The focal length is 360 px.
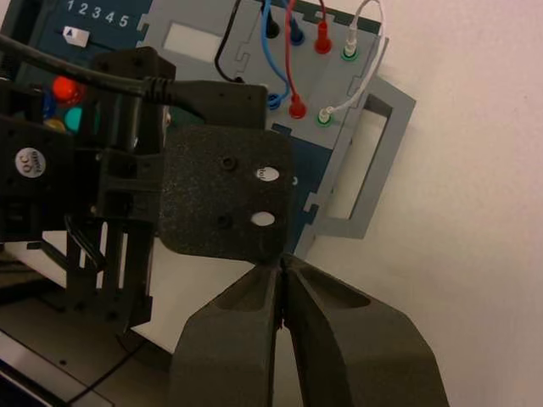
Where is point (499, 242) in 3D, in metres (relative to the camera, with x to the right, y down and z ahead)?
(0.217, 0.037, 0.348)

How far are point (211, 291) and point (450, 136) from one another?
0.291 metres

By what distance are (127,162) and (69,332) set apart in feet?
1.751

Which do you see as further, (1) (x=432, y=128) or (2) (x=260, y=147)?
(1) (x=432, y=128)

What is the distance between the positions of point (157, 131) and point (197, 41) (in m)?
0.165

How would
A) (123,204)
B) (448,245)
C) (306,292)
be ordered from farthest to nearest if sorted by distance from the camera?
(448,245)
(123,204)
(306,292)

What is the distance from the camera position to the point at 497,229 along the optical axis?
1.144 ft

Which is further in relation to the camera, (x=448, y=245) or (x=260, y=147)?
(x=448, y=245)

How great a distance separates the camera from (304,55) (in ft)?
0.966

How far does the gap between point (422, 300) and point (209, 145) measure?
312 mm

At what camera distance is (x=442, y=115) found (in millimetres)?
359

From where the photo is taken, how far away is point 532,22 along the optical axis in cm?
34.8

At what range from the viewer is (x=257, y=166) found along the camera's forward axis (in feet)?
0.407

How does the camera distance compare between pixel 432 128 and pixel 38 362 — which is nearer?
pixel 432 128

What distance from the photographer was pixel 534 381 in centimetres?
34.1

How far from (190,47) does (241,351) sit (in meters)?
0.300

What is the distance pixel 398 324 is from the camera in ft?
0.260

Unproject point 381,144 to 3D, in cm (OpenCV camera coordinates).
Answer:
(8.5, -4.6, 28.3)

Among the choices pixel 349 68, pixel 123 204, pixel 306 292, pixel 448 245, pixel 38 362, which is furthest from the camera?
pixel 38 362

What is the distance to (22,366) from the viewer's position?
0.483 metres

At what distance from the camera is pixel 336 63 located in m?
0.290

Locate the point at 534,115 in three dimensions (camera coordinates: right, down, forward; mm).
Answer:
(250, -84, 346)

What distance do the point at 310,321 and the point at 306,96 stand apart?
0.233m
